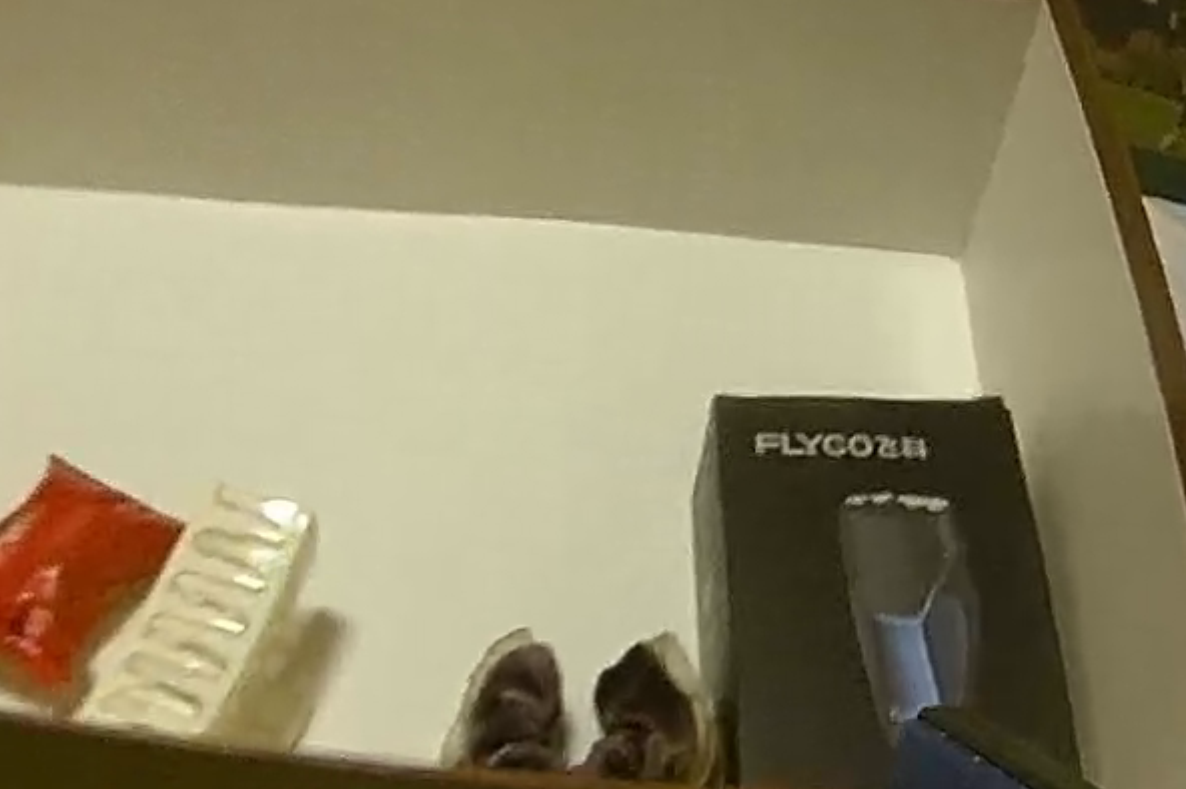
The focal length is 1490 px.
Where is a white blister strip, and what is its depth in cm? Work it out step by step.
Pixel: (213, 617)
Edge pixels: (149, 589), (261, 655)
Apparent size = sqrt((261 - 149)^2 + (655 - 589)^2) = 130 px
Physical size ≈ 3.0 cm
Depth = focal length * physical size / apparent size = 1490 * 3.0 / 130 = 34.4 cm
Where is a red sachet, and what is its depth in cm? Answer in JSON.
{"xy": [43, 567], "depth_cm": 36.1}
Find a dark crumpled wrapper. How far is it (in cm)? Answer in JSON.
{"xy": [646, 713], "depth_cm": 32.2}
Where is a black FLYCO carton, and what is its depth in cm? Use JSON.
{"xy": [876, 577], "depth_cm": 32.6}
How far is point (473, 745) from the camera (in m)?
0.321
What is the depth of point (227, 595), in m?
0.332
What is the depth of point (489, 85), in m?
0.427
